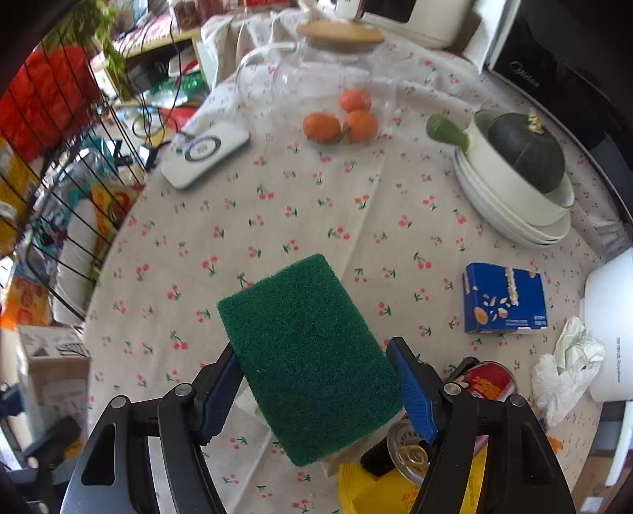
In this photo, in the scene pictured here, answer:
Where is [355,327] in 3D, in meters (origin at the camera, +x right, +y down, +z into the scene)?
(0.016, 0.022, 0.104)

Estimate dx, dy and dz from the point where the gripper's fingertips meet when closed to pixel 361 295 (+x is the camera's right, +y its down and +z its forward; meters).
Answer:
(0.032, -0.023, 0.056)

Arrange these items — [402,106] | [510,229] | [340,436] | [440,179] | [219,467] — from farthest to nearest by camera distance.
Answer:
[402,106] > [440,179] > [510,229] > [219,467] > [340,436]

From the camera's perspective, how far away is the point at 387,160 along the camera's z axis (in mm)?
230

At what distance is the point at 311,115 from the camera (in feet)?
0.69

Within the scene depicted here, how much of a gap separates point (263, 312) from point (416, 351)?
12.8cm

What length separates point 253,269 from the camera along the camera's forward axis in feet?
0.61

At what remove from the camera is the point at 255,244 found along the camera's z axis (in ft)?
0.64

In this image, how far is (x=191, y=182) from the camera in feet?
0.65

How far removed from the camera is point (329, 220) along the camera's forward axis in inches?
8.02

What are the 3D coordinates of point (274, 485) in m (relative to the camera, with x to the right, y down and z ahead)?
(-0.033, 0.159, 0.135)

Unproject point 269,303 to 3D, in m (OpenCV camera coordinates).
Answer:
(-0.022, 0.012, 0.109)

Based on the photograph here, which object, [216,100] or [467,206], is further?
[216,100]

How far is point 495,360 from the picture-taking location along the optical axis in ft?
0.54

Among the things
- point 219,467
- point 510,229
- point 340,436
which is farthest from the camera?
point 510,229

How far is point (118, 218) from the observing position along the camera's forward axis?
246 mm

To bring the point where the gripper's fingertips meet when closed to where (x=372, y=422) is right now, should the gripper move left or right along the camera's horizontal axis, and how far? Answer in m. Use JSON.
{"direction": "right", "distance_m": 0.022}

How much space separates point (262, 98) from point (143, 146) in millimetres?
481

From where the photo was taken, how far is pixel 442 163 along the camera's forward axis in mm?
230

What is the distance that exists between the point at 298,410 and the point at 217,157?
0.23 meters

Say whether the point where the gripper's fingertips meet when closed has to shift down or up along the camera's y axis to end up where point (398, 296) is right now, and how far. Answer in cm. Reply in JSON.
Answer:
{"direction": "up", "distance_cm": 2.2}

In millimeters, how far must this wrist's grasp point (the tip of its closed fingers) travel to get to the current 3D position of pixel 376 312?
69

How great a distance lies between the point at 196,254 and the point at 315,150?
15.6 centimetres

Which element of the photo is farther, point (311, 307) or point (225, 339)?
point (225, 339)

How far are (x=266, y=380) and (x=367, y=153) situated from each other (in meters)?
0.23

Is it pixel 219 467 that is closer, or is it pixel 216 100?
pixel 219 467

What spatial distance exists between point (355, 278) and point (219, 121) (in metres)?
0.25
